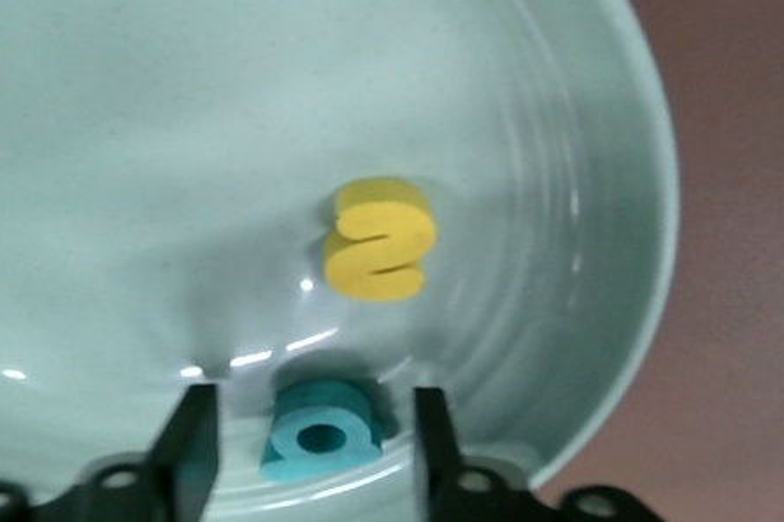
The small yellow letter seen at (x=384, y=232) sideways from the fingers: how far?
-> 1.4 cm right
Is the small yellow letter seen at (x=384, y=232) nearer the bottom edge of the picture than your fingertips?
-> no
